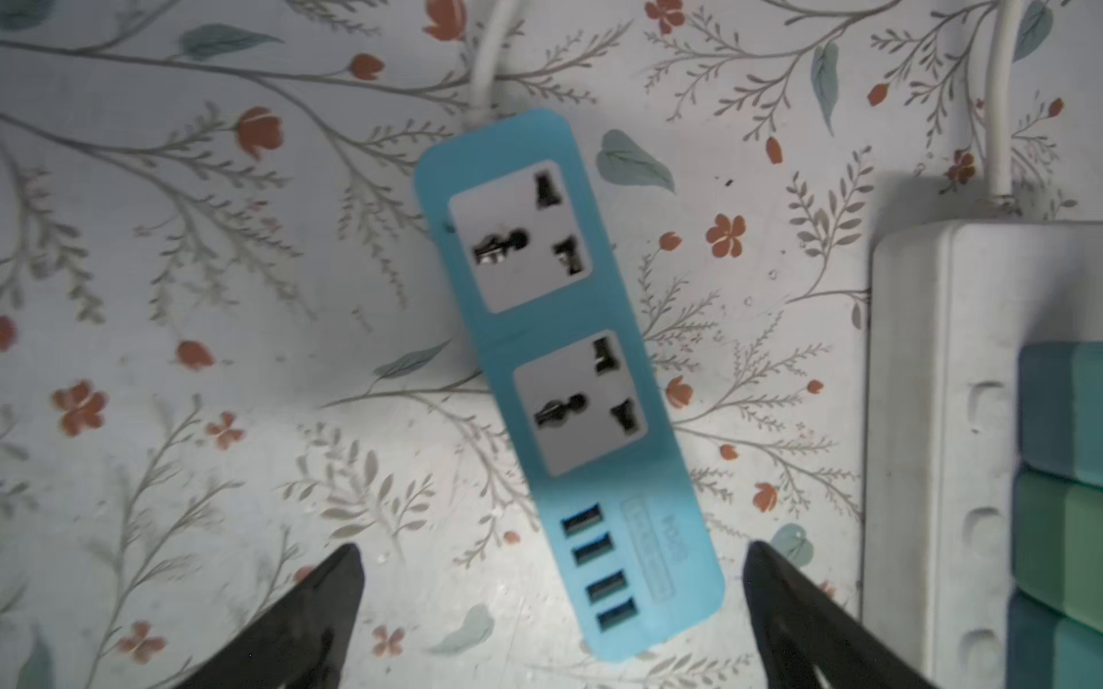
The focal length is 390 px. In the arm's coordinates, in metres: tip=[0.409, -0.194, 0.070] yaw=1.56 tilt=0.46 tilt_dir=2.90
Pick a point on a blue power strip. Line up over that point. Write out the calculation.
Blue power strip: at (555, 357)
Spot straight below the gripper: (539, 521)
Gap right in the image: about 0.005 m
Gap up in the image: about 0.047 m
Image right, in the arm's axes = (cos(yaw), sin(yaw)) = (cos(1.56), sin(1.56)) = (0.011, 1.000)
Image up, in the arm's axes = (-sin(yaw), cos(yaw)) = (-1.000, 0.011)
Move = gap right * image right + gap up * image up = 0.005 * (0.011, 1.000) + 0.047 * (-1.000, 0.011) = (-0.047, 0.006) m
New position = tip + move = (0.409, -0.194) + (-0.047, 0.006) = (0.362, -0.188) m
Length of the move = sqrt((-0.047)^2 + 0.006^2) = 0.047 m
Lined up already (within 0.02 m)? 0.047 >= 0.02, so no
